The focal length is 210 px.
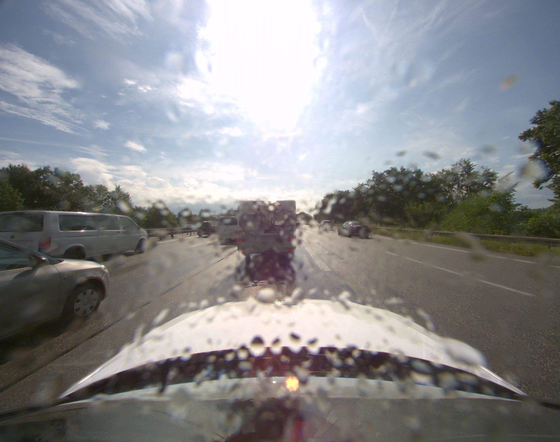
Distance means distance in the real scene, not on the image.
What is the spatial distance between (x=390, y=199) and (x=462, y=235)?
52.8 ft

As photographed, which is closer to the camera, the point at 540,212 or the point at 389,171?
the point at 540,212

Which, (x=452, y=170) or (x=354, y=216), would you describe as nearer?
(x=452, y=170)

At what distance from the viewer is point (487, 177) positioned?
28275 millimetres

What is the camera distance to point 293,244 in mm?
7481

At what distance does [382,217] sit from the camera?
1169 inches

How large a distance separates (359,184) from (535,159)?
33.3 m

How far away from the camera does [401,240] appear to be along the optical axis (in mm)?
15718

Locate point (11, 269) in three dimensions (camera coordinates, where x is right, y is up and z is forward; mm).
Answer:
(-3169, -572, 2440)

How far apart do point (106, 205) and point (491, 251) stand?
61899mm

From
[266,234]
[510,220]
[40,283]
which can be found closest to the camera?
[40,283]

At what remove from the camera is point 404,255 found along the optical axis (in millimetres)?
8816

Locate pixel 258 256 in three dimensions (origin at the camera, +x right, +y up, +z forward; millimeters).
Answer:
(-917, -1302, 7501)

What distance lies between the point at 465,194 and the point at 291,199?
34.2 m

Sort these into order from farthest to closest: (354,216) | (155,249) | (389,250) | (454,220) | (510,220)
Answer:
(354,216), (454,220), (510,220), (155,249), (389,250)

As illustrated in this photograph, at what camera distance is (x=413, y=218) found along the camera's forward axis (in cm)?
2179

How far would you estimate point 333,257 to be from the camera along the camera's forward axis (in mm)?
8594

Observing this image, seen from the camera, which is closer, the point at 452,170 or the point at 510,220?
the point at 510,220

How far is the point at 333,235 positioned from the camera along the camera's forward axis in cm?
2114

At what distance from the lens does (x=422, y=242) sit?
46.9 feet

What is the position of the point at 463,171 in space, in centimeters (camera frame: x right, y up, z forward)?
(2402, 634, 2802)

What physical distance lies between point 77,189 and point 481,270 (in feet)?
175

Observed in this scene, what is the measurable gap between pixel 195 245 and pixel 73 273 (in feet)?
36.9
